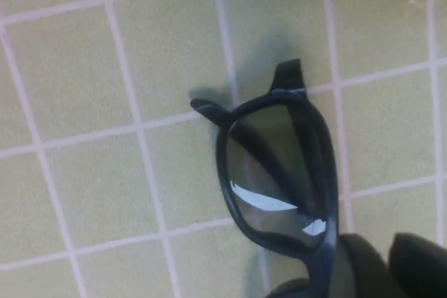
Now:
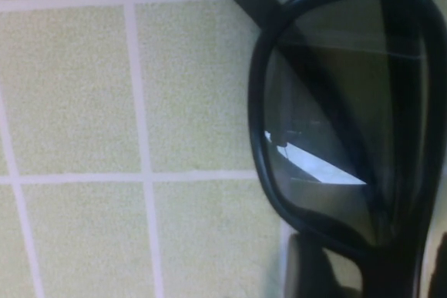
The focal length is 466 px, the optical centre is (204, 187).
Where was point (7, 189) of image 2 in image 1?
[65, 260]
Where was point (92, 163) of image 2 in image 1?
[125, 232]
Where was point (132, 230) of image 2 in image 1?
[157, 273]
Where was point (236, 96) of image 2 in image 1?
[216, 173]
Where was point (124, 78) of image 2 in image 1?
[141, 174]
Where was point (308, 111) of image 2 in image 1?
[263, 176]
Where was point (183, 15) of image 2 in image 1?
[175, 130]
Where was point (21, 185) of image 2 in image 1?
[76, 256]
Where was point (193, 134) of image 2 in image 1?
[191, 201]
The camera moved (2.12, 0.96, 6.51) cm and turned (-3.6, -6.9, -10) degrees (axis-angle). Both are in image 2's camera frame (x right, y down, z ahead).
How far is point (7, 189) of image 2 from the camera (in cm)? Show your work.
Same point in image 1: (65, 260)
Lens distortion: small
Without the rotation = (65, 260) rotated by (3.6, 6.9, 10) degrees = (117, 209)
Disparity in x = 117 − 7 = 110 px
Pixels from centre = 117 − 204 = -87 px
Depth = (focal length × move right − pixels from centre × move ahead) / disparity = (466 × 2.12 − (-87) × 6.51) / 110 = (987.92 − (-566.37)) / 110 = 1554.29 / 110 = 14.1 cm
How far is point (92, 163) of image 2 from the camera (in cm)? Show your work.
Same point in image 1: (125, 232)
Lens distortion: small
Without the rotation = (125, 232) rotated by (3.6, 6.9, 10) degrees = (178, 193)
Disparity in x = 178 − 92 = 86 px
Pixels from centre = 178 − 204 = -26 px
Depth = (focal length × move right − pixels from centre × move ahead) / disparity = (466 × 2.12 − (-26) × 6.51) / 86 = (987.92 − (-169.26)) / 86 = 1157.18 / 86 = 13.5 cm
